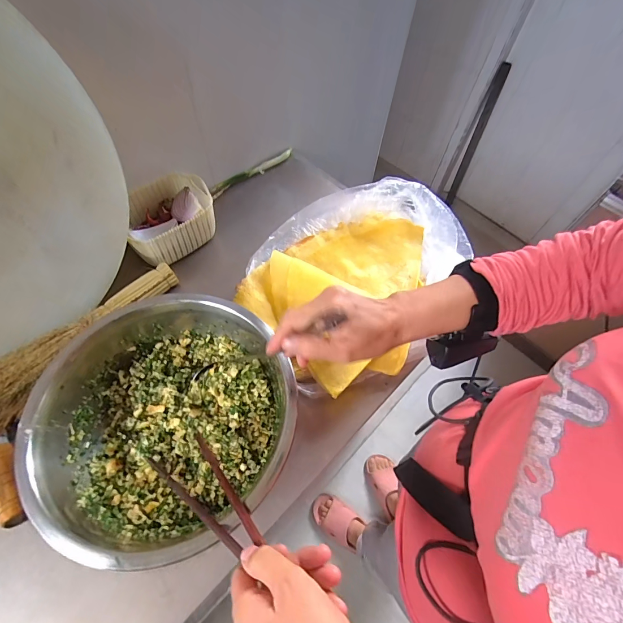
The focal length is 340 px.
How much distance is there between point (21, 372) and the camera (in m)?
0.427

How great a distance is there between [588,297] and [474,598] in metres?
0.287

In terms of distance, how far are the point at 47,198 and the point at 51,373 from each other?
20.3 cm

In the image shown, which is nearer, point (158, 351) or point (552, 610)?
point (552, 610)

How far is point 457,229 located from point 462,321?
0.292m

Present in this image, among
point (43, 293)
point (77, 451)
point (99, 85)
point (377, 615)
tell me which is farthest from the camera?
point (377, 615)

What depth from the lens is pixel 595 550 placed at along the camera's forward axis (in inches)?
6.61

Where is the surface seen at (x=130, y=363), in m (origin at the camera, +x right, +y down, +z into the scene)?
(-0.241, 0.069, 0.448)

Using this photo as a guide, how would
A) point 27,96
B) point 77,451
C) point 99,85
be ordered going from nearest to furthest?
point 27,96
point 77,451
point 99,85

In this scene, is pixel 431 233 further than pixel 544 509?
Yes

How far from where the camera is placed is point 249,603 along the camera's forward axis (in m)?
0.225

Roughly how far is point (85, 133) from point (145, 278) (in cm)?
20.9

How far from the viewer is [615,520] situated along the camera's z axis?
165 mm

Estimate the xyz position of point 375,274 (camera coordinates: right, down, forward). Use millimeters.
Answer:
(101, -59, 533)

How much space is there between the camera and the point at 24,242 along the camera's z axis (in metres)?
0.400

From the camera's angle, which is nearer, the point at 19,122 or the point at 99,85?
the point at 19,122

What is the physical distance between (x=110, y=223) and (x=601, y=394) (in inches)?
21.03

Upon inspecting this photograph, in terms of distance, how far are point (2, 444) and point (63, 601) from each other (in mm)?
190

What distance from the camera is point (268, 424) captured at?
0.424 m

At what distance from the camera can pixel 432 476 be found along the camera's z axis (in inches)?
14.06

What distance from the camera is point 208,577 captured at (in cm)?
37.8

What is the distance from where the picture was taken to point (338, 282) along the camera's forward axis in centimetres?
49.5

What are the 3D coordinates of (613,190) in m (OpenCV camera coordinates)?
(0.756, -0.304, 0.845)
